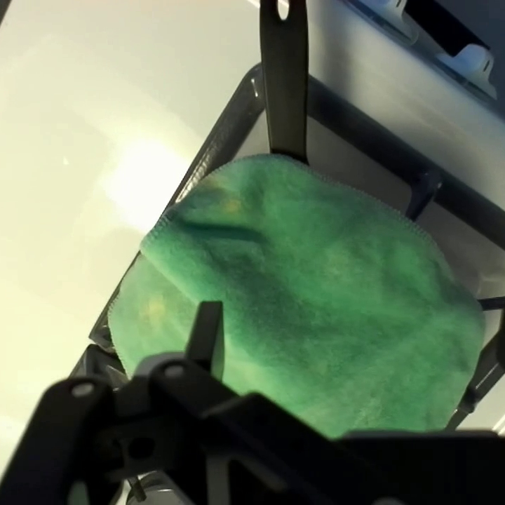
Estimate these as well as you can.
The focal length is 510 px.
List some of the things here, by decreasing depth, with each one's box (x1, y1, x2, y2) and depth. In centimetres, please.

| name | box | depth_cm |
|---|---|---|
| black frying pan | [260, 0, 309, 164] | 24.7 |
| green cloth | [108, 155, 484, 437] | 23.6 |

